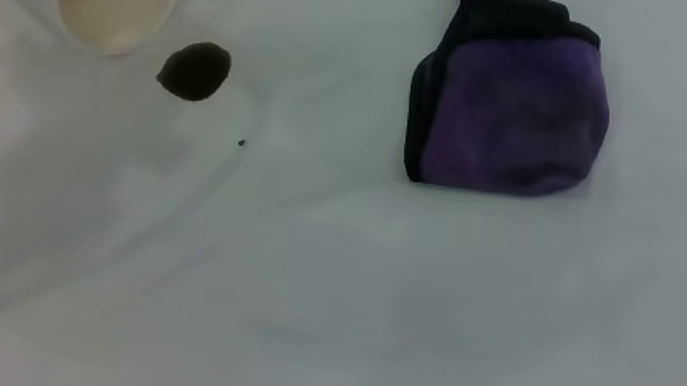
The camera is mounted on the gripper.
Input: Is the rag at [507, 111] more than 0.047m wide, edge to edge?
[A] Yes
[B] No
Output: A
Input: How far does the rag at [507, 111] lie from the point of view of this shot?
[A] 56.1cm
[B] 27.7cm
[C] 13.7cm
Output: A
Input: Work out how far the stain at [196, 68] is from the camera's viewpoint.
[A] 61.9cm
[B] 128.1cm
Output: A
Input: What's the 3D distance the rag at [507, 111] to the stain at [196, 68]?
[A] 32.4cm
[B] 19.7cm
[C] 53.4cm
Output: B
